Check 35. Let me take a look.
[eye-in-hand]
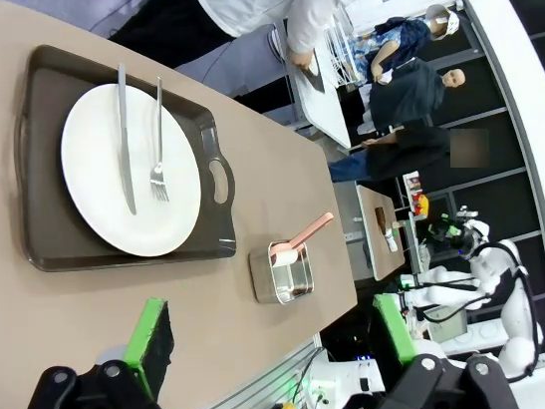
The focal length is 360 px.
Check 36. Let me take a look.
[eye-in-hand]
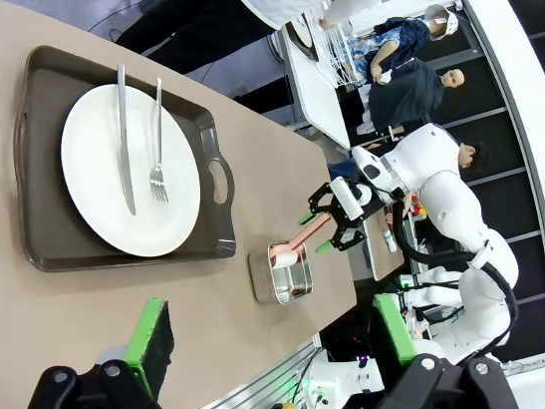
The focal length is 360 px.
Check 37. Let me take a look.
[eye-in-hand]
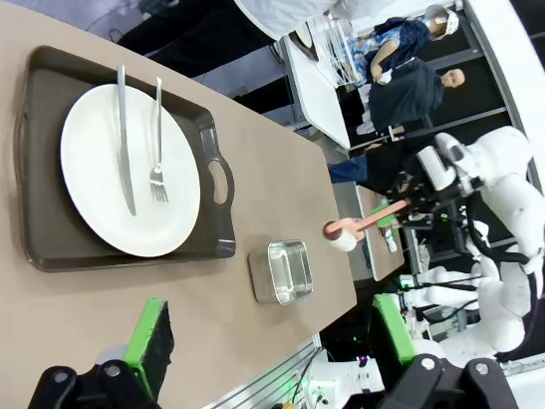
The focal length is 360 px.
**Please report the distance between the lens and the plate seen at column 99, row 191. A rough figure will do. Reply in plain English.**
By my estimate, the plate seen at column 99, row 191 is 42 centimetres from the camera.

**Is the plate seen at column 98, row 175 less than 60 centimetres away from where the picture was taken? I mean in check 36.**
yes

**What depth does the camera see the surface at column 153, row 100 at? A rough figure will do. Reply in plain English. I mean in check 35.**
The range from the camera to the surface at column 153, row 100 is 54 centimetres.

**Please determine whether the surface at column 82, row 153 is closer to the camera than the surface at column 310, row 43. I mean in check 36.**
yes

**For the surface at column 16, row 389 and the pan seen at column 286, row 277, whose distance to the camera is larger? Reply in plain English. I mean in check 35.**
For the surface at column 16, row 389 versus the pan seen at column 286, row 277, the deeper object is the pan seen at column 286, row 277.

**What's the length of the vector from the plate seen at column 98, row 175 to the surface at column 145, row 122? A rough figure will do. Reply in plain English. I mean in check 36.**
The distance from the plate seen at column 98, row 175 to the surface at column 145, row 122 is 13 centimetres.

